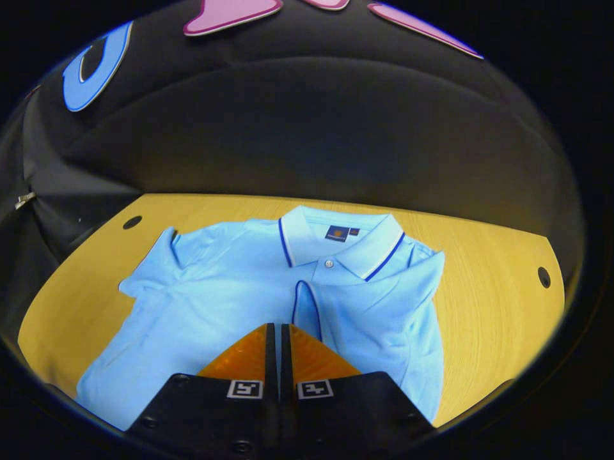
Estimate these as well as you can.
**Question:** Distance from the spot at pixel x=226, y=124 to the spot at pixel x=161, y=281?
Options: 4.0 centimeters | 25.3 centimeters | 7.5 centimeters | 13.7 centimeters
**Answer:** 25.3 centimeters

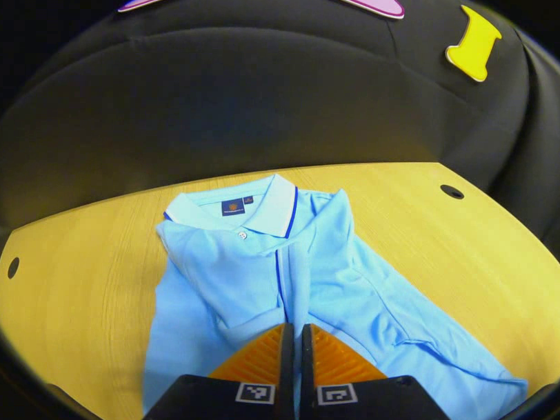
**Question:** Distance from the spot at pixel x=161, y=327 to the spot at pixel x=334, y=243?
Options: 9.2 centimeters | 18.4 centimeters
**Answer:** 18.4 centimeters

